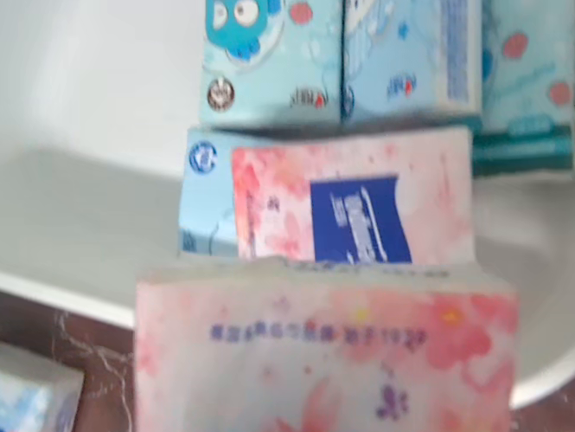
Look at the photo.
The distance from the shallow white plastic storage box at pixel (37, 51) to the surface at (96, 403) is 5.7 inches.
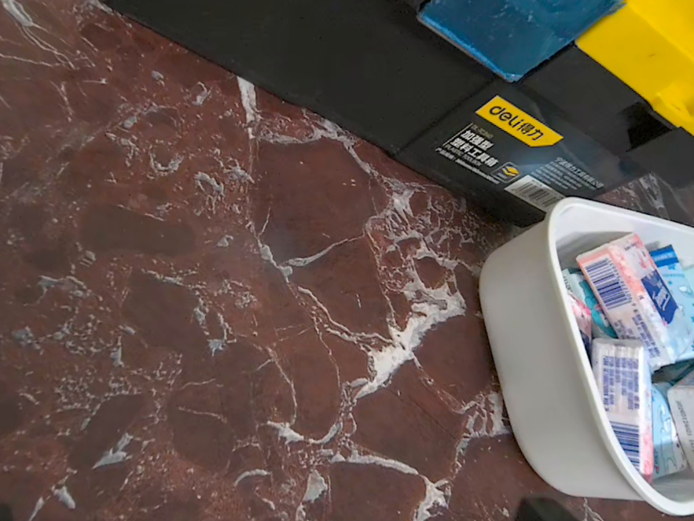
The distance from the surface at (671, 149) to the white storage box at pixel (537, 375) is 5.4 inches.
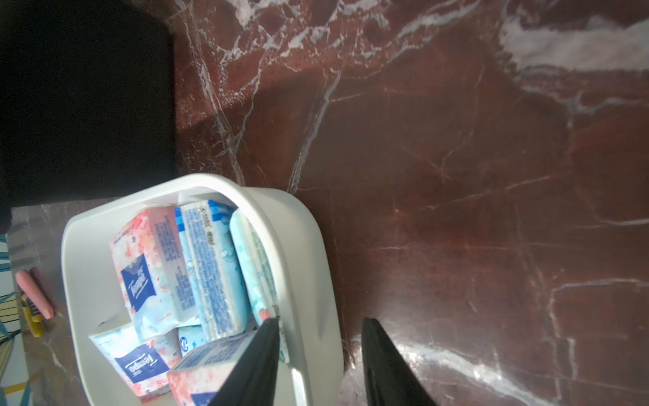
The distance from the surface at (113, 215) to the surface at (436, 301) is 8.7 inches.
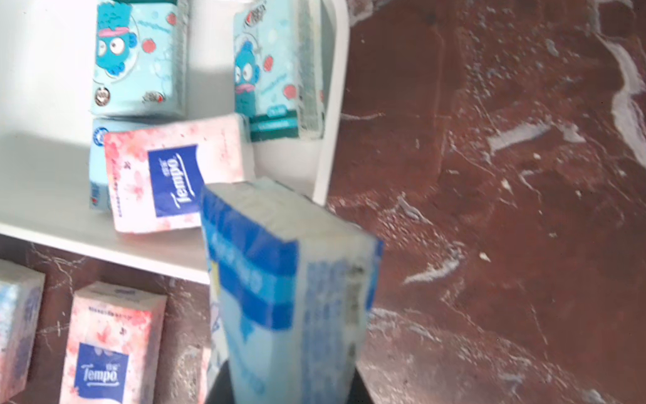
The distance from the surface at (86, 263) to the surface at (544, 376) is 11.3 inches.
